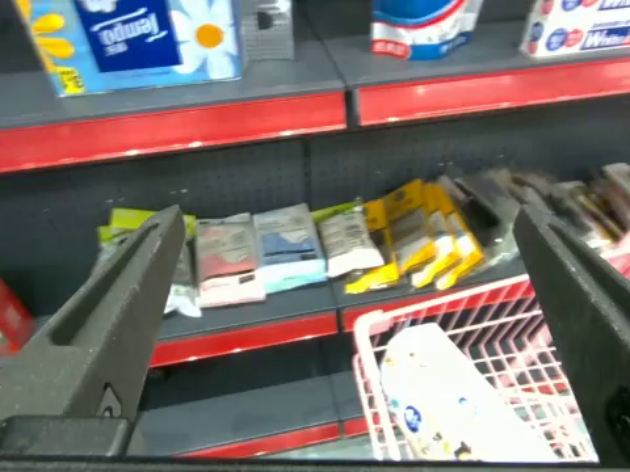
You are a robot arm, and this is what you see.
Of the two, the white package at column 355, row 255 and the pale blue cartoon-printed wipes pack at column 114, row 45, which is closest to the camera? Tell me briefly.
Looks like the pale blue cartoon-printed wipes pack.
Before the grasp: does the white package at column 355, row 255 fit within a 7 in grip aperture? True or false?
true
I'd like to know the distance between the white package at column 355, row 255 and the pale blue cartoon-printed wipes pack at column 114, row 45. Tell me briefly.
It's about 19 in.
